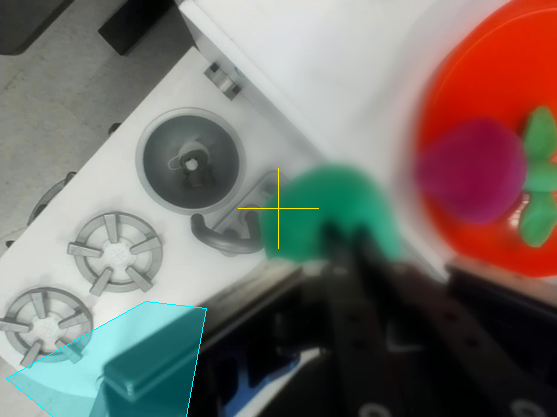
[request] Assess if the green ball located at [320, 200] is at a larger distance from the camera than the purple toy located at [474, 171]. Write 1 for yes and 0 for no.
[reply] 0
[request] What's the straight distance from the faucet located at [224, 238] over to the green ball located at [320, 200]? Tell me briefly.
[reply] Looks like 13.9 inches.
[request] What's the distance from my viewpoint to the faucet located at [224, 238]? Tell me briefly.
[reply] Approximately 20.1 inches.
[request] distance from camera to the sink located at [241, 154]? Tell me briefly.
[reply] Somewhere near 25.6 inches.
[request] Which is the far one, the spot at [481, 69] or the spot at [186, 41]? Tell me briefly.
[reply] I think the spot at [186, 41].
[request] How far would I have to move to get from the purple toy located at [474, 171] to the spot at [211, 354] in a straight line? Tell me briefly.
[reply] About 7.8 inches, straight-line.
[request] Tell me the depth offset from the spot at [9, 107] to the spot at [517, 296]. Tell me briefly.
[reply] Approximately -34.1 inches.
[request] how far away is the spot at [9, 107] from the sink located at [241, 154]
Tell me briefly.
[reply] Best guess: 26.4 inches.
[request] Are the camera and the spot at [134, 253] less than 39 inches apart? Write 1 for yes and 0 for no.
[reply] 1
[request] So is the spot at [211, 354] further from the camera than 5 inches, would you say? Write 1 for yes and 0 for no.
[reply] 0
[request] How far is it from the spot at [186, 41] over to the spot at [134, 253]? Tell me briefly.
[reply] Around 23.0 inches, point to point.
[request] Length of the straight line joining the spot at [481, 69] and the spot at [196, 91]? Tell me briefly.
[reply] It's about 17.1 inches.
